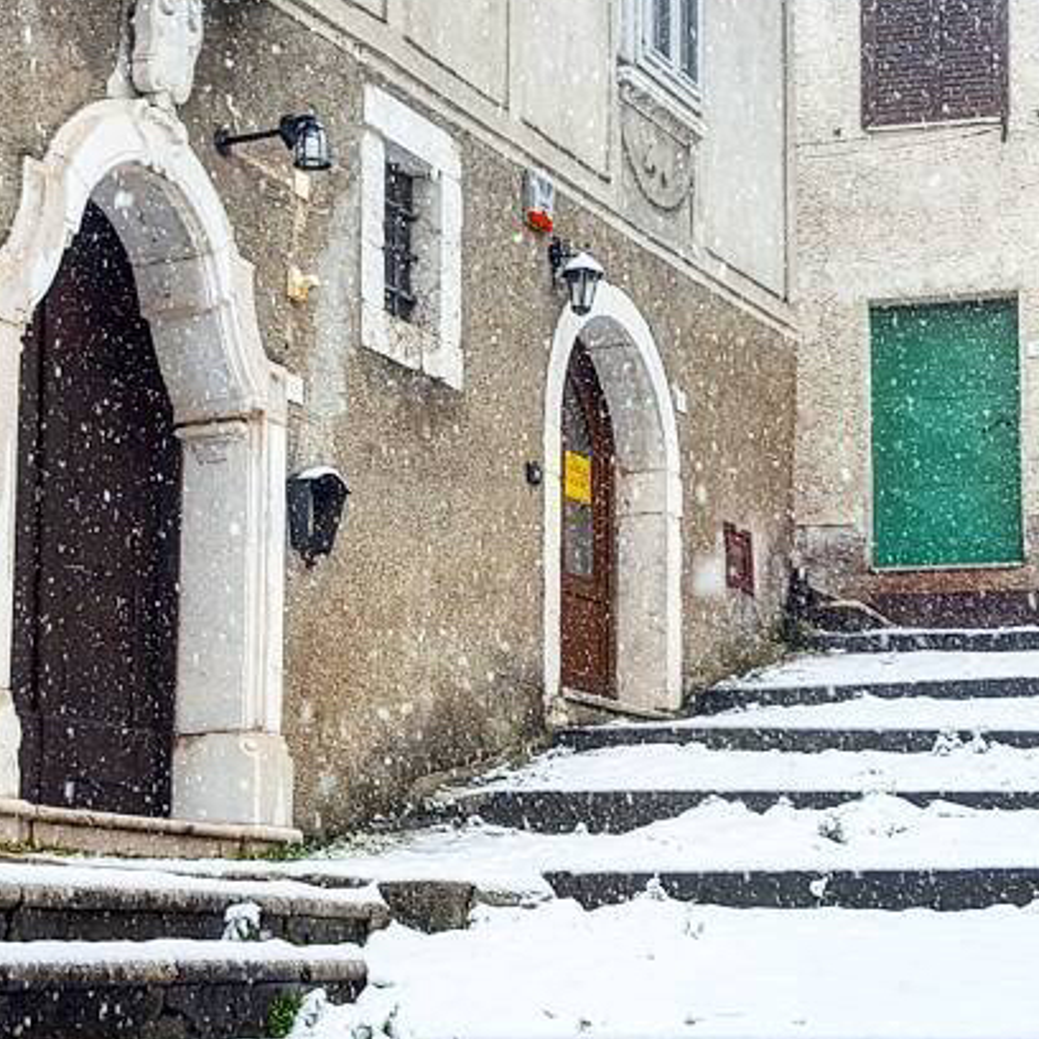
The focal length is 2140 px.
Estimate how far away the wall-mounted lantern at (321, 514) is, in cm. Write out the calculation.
Opposite edges: (317, 467), (317, 562)
True size ~ 38.0 cm
Size in pixels = 562 - 467 = 95 px
Depth = focal length * true size / size in pixels = 2140 * 38.0 / 95 = 856.0 cm
